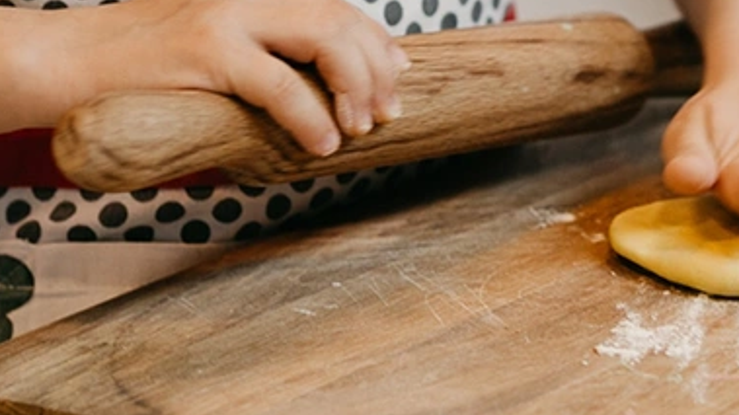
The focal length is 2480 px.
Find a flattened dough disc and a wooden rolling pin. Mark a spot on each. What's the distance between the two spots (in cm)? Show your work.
Flattened dough disc: pixel (736, 248), depth ≈ 99.2 cm
Wooden rolling pin: pixel (427, 92), depth ≈ 101.1 cm
Offset in the image plane ≈ 14.0 cm
Depth offset = 101.1 - 99.2 = 1.9 cm
Straight-line distance = sqrt(offset in the image plane^2 + depth offset^2) = sqrt(14.0^2 + 1.9^2) = 14.1 cm
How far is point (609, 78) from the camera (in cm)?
112.3
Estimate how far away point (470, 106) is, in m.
1.035
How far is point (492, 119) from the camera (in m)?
1.052
